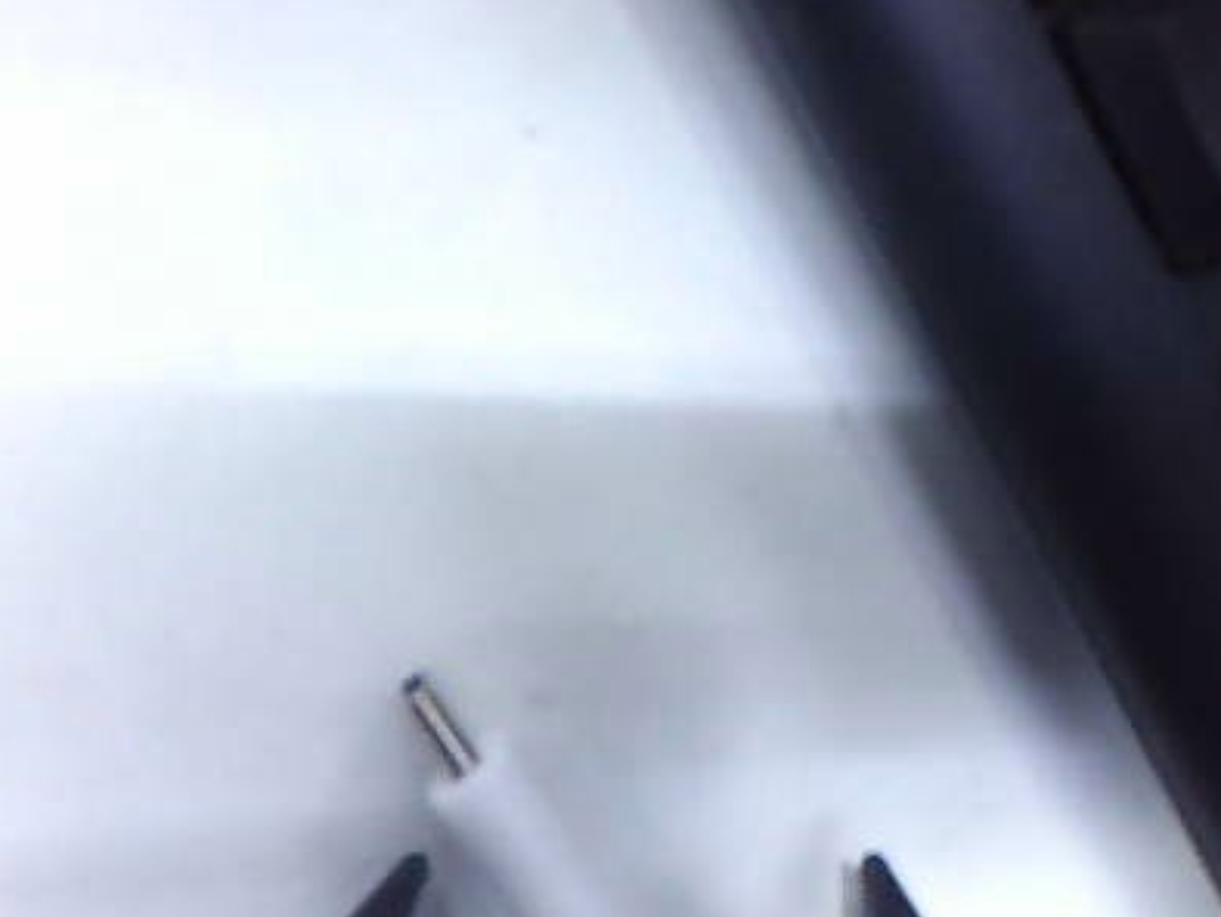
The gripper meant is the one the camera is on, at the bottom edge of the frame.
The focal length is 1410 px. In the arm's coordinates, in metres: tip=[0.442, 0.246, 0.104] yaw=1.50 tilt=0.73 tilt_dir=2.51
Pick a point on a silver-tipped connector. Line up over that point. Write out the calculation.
Silver-tipped connector: at (426, 704)
Going straight down, the gripper lands at: (604, 836)
Offset right in the picture ≈ -0.013 m
Offset up in the picture ≈ 0.010 m
Picture right, in the arm's axes = (cos(yaw), sin(yaw)) = (cos(1.50), sin(1.50)) = (0.071, 0.997)
Picture up, in the arm's axes = (-sin(yaw), cos(yaw)) = (-0.997, 0.071)
Move = offset right × picture right + offset up × picture up = -0.013 × (0.071, 0.997) + 0.010 × (-0.997, 0.071) = (-0.011, -0.012) m
Target = tip + move = (0.442, 0.246) + (-0.011, -0.012) = (0.431, 0.234) m
Distance to move = √((-0.011)² + (-0.012)²) = 0.016 m
Lined up already (within 0.02 m)? 0.016 < 0.02, so yes
